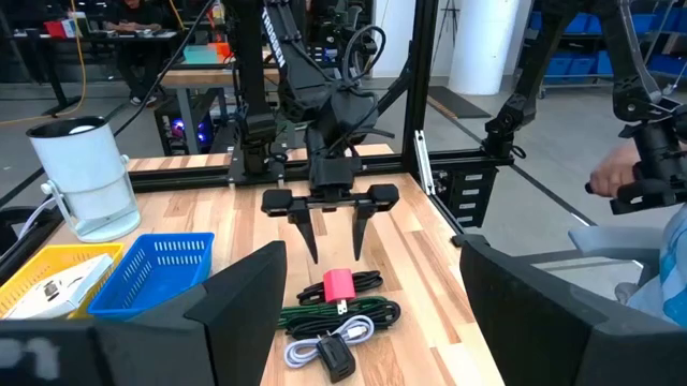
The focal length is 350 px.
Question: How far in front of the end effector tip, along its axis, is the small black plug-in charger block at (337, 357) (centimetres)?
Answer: Roughly 20.3 cm.

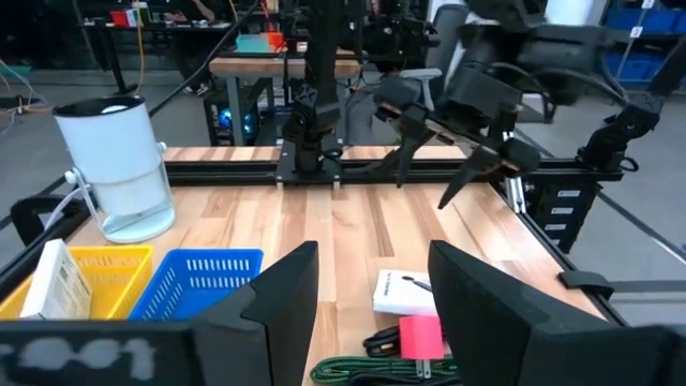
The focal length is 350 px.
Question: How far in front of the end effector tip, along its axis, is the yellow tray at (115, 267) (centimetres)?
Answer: Roughly 26.6 cm.

